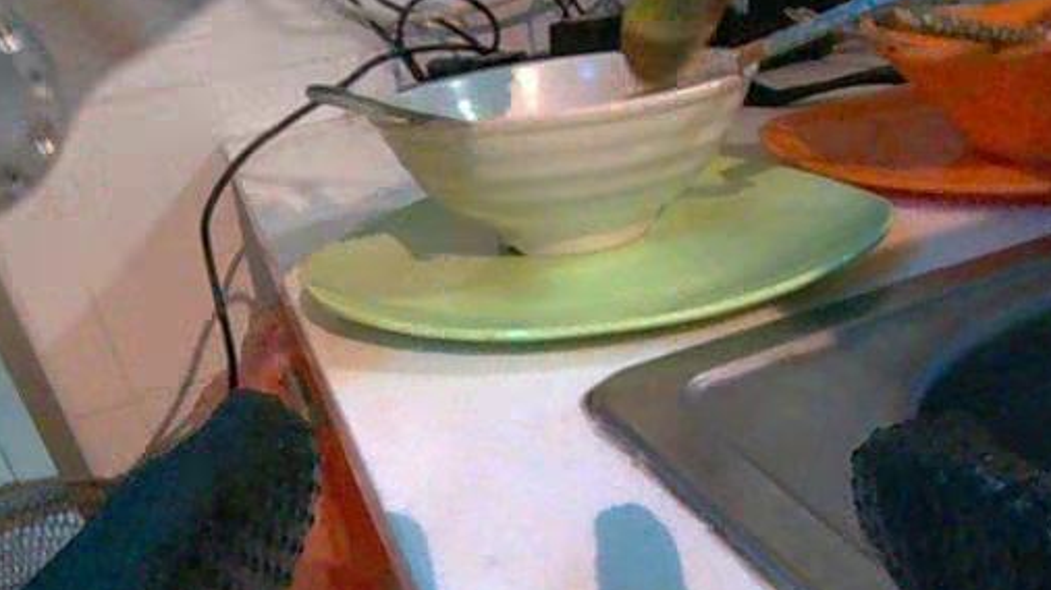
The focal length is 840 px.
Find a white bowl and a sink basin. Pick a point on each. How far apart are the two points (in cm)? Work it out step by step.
White bowl: at (574, 156), depth ~ 28.5 cm
Sink basin: at (782, 418), depth ~ 22.4 cm
Gap in the image plane ~ 10.2 cm
Depth gap = 28.5 - 22.4 = 6.1 cm
Distance = sqrt(gap in the image plane**2 + depth gap**2) = sqrt(10.2**2 + 6.1**2) = 11.9 cm
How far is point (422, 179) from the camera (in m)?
0.323
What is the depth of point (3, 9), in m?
0.160
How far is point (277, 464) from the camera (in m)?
0.087
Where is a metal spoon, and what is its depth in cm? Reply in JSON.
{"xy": [671, 17], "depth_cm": 29.7}
